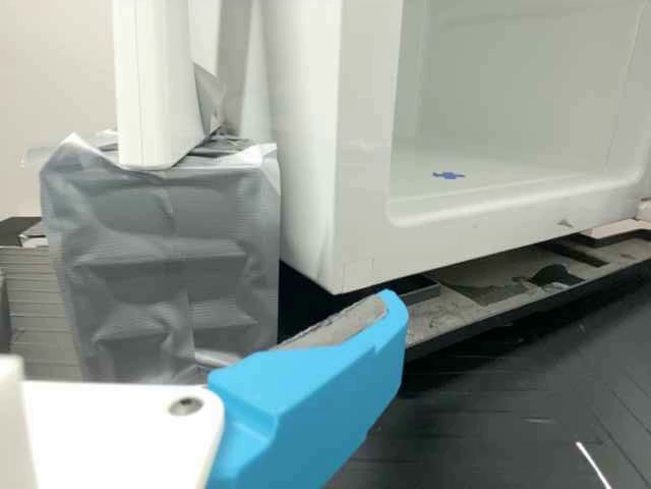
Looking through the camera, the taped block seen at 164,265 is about 0.20 meters away.
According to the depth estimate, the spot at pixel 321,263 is 0.23 meters from the camera.
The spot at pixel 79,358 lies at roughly 0.20 meters from the camera.
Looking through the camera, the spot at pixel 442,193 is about 0.31 meters away.
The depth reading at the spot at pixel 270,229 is 0.20 meters.
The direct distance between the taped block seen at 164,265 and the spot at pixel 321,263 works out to 0.08 meters.
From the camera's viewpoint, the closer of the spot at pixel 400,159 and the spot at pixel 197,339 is the spot at pixel 197,339.
